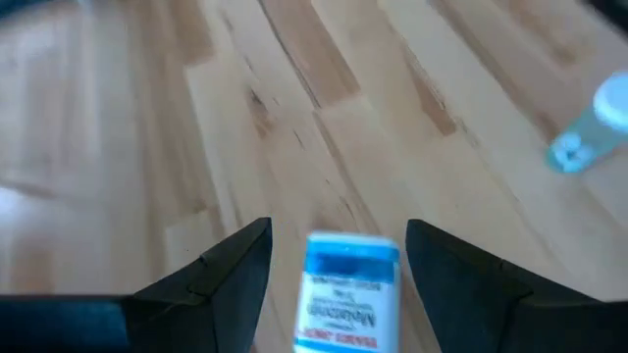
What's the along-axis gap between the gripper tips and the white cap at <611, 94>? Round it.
Estimated 2 inches.
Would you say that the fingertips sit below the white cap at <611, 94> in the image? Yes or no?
Yes.
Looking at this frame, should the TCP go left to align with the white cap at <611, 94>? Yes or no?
No.
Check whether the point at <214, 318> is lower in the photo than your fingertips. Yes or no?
Yes.
